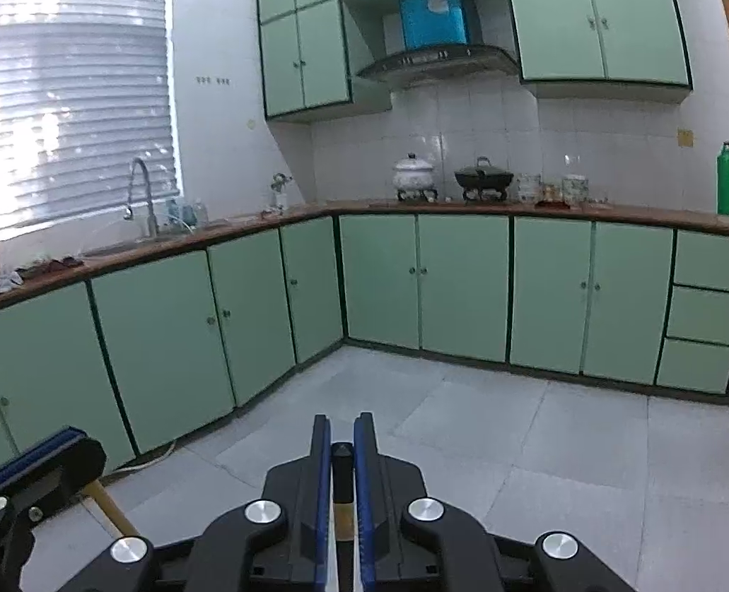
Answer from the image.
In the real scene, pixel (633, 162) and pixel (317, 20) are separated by 1.88 m, point to point.
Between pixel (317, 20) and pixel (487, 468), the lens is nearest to pixel (487, 468).
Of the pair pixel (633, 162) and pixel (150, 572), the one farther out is pixel (633, 162).
